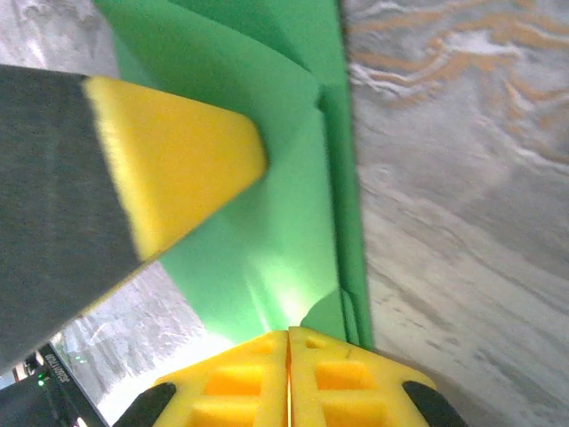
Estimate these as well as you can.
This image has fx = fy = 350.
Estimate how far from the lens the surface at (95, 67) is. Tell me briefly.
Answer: Maybe 14.4cm.
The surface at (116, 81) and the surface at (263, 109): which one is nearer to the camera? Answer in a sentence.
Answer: That's the surface at (116, 81).
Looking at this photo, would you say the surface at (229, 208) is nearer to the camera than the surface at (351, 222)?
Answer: no
